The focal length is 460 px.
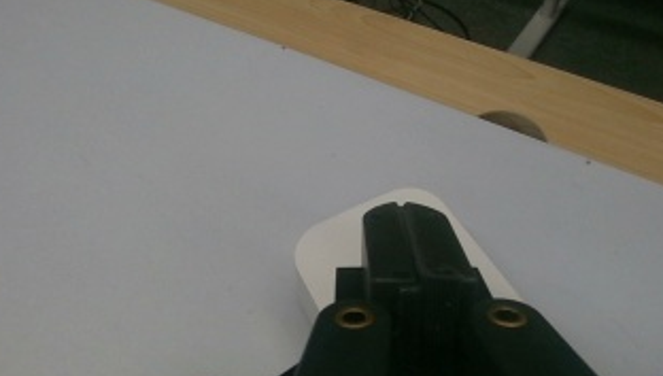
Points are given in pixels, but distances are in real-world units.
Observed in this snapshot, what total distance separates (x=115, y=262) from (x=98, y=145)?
0.258 feet

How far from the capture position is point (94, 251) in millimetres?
215

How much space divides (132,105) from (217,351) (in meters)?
0.163

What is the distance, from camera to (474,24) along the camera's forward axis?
1.428 m

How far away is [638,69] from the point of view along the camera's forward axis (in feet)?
4.297

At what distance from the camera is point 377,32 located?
34.5cm

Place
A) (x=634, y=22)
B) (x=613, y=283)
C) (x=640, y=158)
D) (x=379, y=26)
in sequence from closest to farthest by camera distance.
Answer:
(x=613, y=283), (x=640, y=158), (x=379, y=26), (x=634, y=22)

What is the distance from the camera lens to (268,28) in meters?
0.348

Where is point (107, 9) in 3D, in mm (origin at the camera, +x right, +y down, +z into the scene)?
(-160, -127, 342)

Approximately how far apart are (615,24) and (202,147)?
161.1 cm

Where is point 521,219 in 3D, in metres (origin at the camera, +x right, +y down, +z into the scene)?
(0.093, 0.016, 0.222)

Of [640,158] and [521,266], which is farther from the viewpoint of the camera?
[640,158]

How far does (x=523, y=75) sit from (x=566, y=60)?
1.188 m

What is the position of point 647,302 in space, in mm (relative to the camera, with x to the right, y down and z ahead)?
(139, 50, 194)

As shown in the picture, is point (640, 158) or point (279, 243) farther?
point (640, 158)

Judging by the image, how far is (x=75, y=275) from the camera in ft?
0.681

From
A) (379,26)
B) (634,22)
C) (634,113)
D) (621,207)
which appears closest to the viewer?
(621,207)

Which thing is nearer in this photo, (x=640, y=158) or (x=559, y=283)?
(x=559, y=283)

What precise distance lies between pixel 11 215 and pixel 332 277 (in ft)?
0.549

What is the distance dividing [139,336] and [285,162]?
0.359 ft

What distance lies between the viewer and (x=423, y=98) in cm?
27.7

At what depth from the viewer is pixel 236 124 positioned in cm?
26.6

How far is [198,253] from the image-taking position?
0.702ft
